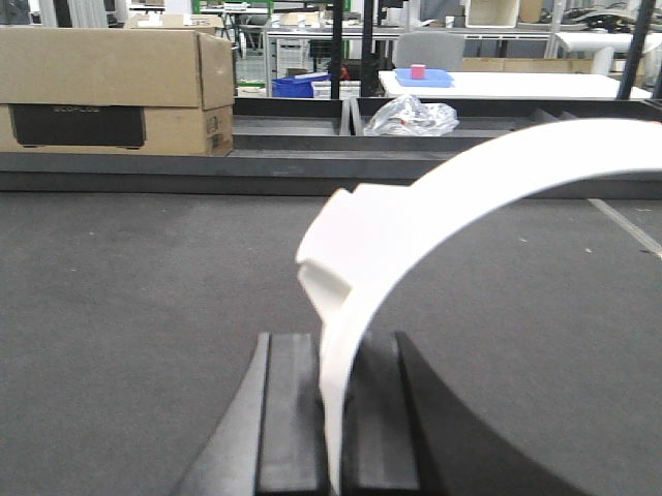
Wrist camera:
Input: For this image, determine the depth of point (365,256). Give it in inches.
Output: 3.8 in.
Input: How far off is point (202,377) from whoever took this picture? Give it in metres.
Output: 0.543 m.
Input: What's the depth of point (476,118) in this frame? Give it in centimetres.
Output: 189.7 cm.
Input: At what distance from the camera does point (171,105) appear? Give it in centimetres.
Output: 93.3 cm.
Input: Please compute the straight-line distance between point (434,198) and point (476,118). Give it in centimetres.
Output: 191.1 cm.
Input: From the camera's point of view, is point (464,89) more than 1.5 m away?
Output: Yes.
